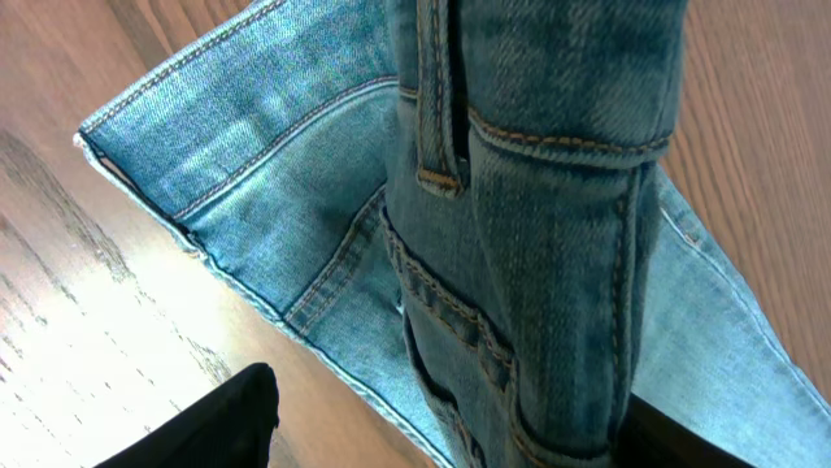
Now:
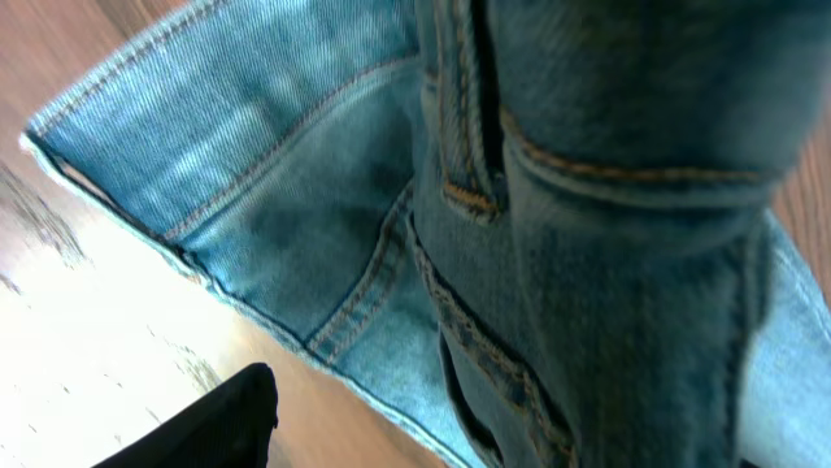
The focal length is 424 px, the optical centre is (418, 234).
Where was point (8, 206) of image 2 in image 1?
[72, 230]
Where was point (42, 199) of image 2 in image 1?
[98, 225]
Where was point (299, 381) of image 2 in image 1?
[301, 380]
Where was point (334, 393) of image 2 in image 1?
[332, 391]
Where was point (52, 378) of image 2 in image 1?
[96, 375]
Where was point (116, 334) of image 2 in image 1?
[150, 338]
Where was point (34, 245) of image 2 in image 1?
[90, 262]
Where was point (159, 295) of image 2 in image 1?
[186, 304]
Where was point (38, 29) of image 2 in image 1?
[106, 95]
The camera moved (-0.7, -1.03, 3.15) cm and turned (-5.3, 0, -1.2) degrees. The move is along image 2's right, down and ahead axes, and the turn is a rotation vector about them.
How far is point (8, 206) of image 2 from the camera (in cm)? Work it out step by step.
Same point in image 1: (72, 230)
Lens distortion: small
With the camera's turn undone = (72, 230) rotated by (5.3, 0, 1.2) degrees = (71, 183)
Shift in x = 71 - 8 = 63 px
Pixels from centre = 71 - 418 = -347 px
Depth = (focal length × move right - pixels from centre × move ahead) / shift = (424 × (-0.7) - (-347) × 3.15) / 63 = (-296.8 - (-1093.05)) / 63 = 796.25 / 63 = 12.6 cm
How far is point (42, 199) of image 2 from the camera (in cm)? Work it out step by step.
Same point in image 1: (98, 225)
Lens distortion: small
With the camera's turn undone = (98, 225) rotated by (5.3, 0, 1.2) degrees = (96, 179)
Shift in x = 96 - 42 = 54 px
Pixels from centre = 96 - 418 = -322 px
Depth = (focal length × move right - pixels from centre × move ahead) / shift = (424 × (-0.7) - (-322) × 3.15) / 54 = (-296.8 - (-1014.3)) / 54 = 717.5 / 54 = 13.3 cm
